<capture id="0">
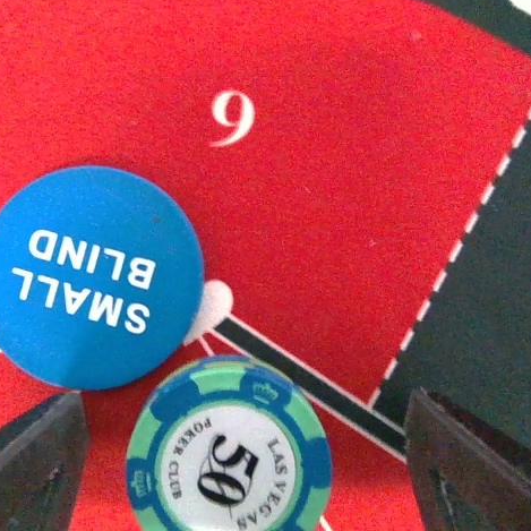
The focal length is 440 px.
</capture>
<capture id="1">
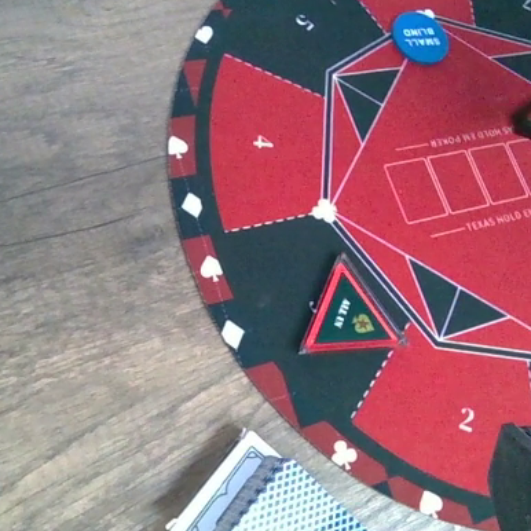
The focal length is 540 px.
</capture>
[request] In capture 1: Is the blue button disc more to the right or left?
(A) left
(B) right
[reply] B
